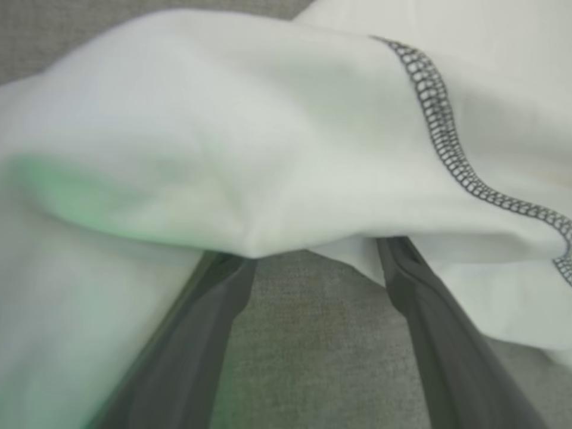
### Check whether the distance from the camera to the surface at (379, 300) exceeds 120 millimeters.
no

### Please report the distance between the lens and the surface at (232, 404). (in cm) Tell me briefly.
The distance between the lens and the surface at (232, 404) is 8.3 centimeters.

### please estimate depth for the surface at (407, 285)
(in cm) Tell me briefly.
The surface at (407, 285) sits 7.5 centimeters from the camera.

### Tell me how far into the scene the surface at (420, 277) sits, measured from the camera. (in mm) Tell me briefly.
From the viewpoint of this photo, the surface at (420, 277) is 73 millimeters away.

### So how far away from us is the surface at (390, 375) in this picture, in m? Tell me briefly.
The surface at (390, 375) is at a depth of 0.091 meters.

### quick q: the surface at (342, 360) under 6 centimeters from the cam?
no

